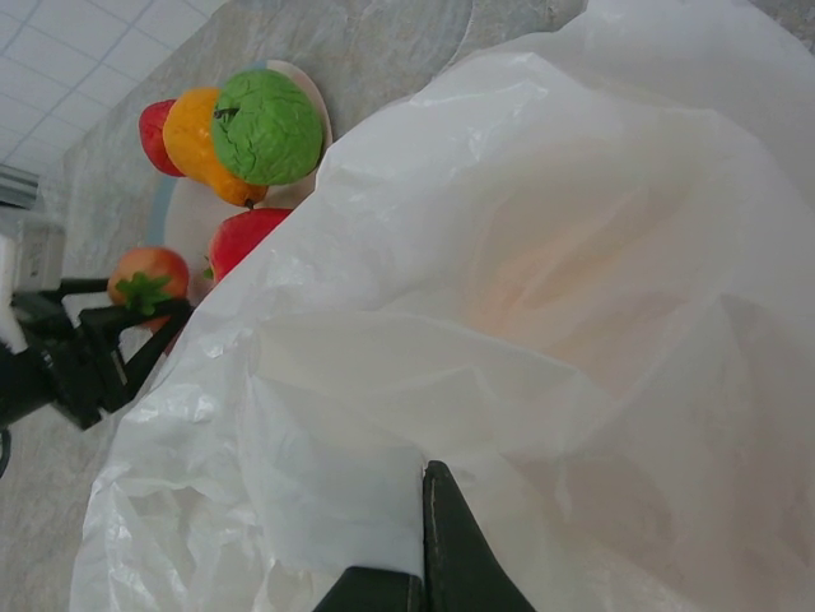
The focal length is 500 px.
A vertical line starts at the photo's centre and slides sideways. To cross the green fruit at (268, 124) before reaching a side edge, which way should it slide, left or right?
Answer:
left
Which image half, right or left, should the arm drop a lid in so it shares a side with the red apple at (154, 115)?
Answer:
left
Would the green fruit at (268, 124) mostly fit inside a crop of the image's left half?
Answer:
yes
